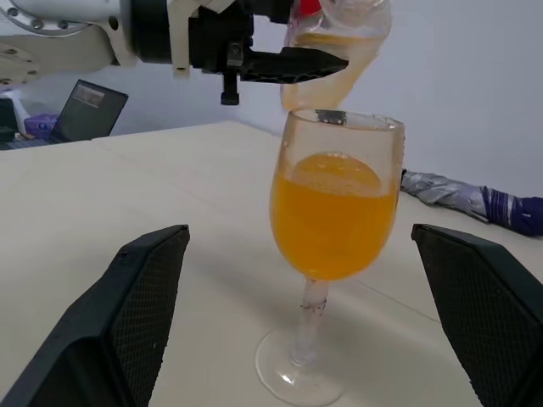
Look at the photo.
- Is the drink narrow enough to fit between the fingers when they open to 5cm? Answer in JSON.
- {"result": false}
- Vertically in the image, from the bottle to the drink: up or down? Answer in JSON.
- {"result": "down"}
